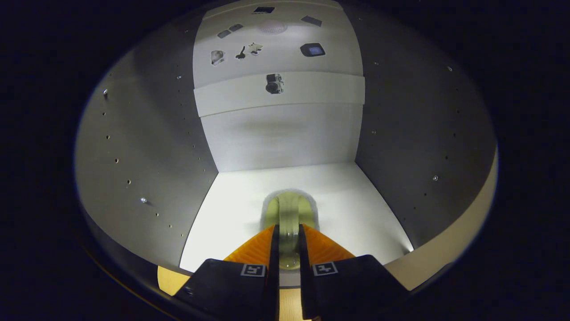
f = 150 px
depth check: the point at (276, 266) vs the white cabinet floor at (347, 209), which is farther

white cabinet floor at (347, 209)

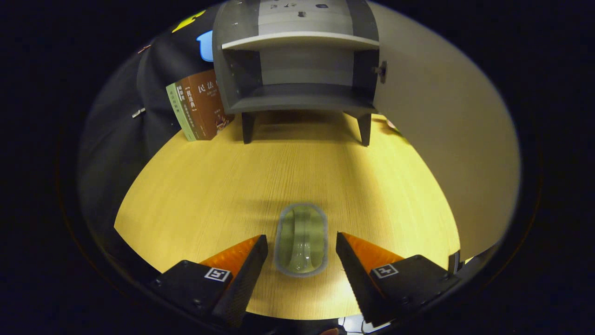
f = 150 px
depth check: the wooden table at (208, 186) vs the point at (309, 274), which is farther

wooden table at (208, 186)

